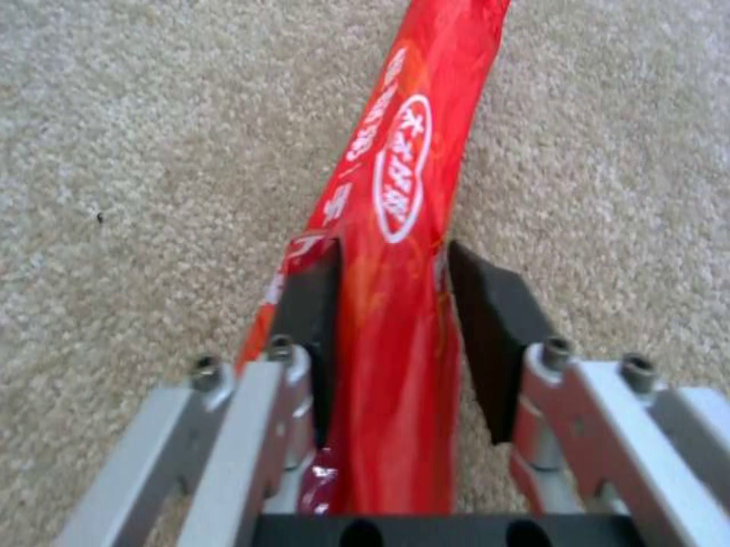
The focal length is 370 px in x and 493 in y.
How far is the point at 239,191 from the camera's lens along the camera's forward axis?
6.11 inches

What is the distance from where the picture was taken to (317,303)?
95mm

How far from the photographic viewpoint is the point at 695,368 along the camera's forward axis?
0.145 m

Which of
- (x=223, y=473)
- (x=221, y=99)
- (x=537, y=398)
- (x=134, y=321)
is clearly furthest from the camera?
(x=221, y=99)

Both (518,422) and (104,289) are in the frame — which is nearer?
(518,422)

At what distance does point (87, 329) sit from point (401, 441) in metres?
0.113

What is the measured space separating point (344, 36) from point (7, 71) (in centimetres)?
15.7

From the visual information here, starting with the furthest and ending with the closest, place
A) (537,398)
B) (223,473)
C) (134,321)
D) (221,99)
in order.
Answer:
(221,99), (134,321), (537,398), (223,473)

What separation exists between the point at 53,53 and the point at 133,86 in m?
0.042

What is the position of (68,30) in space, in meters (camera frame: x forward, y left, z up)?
(0.181, 0.148, 0.090)

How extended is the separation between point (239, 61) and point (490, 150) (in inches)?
5.06

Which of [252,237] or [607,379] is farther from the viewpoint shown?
[252,237]

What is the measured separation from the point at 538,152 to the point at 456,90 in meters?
0.055

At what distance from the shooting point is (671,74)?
0.214 m

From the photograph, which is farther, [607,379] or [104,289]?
[104,289]

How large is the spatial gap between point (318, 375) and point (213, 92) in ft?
0.448

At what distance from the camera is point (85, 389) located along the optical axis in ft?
0.396

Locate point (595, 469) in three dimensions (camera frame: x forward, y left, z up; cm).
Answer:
(6.4, -4.0, -2.6)

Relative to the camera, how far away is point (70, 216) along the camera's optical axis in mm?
143

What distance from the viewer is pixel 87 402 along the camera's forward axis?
0.391ft

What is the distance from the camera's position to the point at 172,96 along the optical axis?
6.73 inches

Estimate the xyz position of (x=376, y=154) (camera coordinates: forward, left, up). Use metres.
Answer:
(0.131, -0.003, 0.031)

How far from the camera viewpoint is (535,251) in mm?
158
